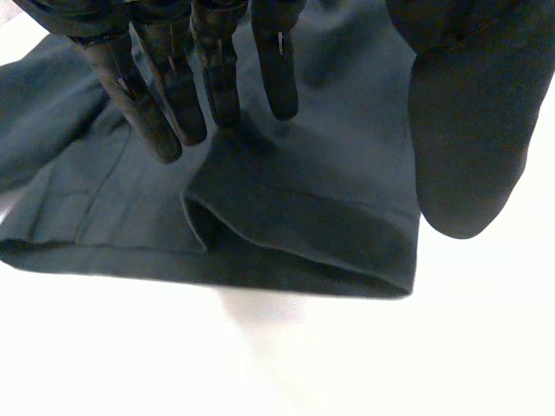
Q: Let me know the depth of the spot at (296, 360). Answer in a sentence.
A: The depth is 142 mm.
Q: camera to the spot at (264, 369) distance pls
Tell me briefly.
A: Looks like 143 mm.
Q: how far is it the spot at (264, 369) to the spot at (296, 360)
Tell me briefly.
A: Close to 14 mm.
